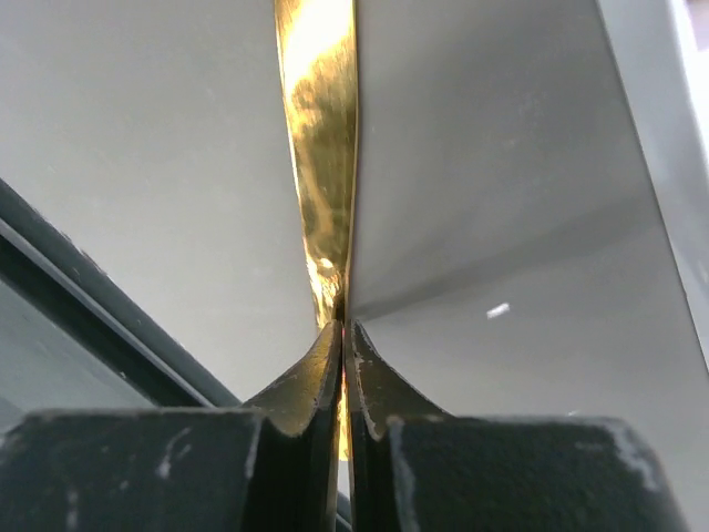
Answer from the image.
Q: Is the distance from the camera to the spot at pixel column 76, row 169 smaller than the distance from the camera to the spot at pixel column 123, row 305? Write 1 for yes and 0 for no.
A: 1
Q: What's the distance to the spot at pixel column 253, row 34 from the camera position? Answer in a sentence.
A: From where the picture was taken, the spot at pixel column 253, row 34 is about 10.5 cm away.
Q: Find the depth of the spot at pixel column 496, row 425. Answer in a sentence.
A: The camera is separated from the spot at pixel column 496, row 425 by 3.4 cm.
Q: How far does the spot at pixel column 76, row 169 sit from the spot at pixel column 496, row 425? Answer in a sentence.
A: The real-world distance between the spot at pixel column 496, row 425 and the spot at pixel column 76, row 169 is approximately 14.7 cm.
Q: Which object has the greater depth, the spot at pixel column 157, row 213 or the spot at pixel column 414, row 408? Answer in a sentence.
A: From the camera's viewpoint, the farther of the spot at pixel column 157, row 213 and the spot at pixel column 414, row 408 is the spot at pixel column 157, row 213.
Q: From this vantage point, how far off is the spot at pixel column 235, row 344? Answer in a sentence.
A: The camera sees the spot at pixel column 235, row 344 at a depth of 17.1 cm.
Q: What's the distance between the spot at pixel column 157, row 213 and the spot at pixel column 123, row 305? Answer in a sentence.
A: Taking depth into account, the spot at pixel column 157, row 213 and the spot at pixel column 123, row 305 are 5.7 cm apart.
